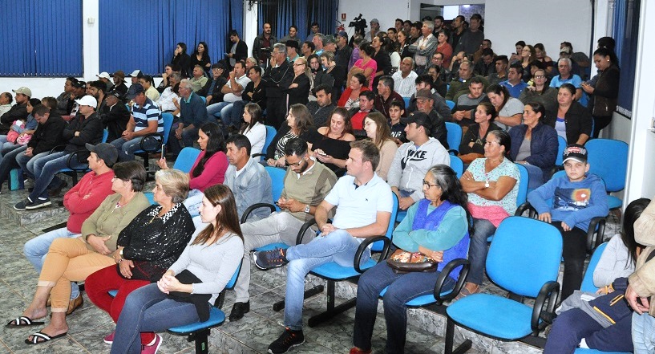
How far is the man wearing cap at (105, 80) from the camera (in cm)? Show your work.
Endpoints: (101, 72), (111, 90)
True size ≈ 34.6 cm
Apparent size = √((111 - 101)² + (90 - 72)²) = 21 px
Focal length ≈ 670 px
Distance = focal length · true size / apparent size = 670 · 34.6 / 21 = 1103.9 cm
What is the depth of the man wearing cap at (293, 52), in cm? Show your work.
Endpoints: (289, 39), (292, 62)
True size ≈ 36.3 cm
Apparent size = √((292 - 289)² + (62 - 39)²) = 23 px
Distance = focal length · true size / apparent size = 670 · 36.3 / 23 = 1057.4 cm
